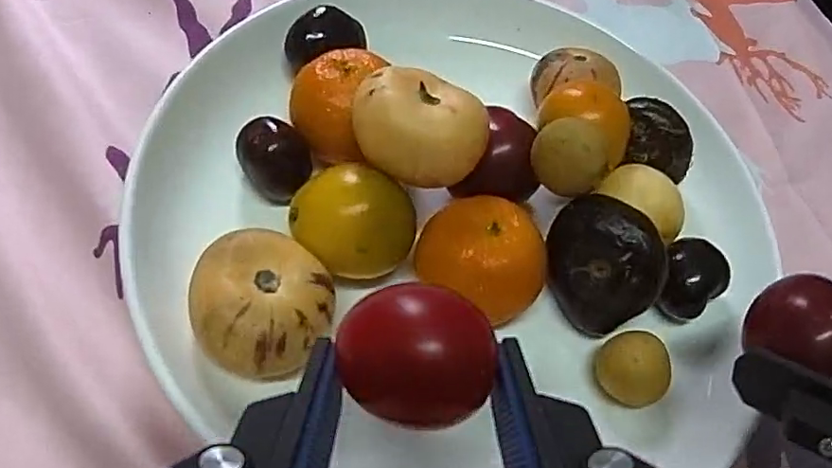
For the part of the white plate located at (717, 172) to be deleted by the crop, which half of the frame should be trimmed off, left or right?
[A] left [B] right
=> B
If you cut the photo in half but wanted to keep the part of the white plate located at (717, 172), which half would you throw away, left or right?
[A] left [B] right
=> A
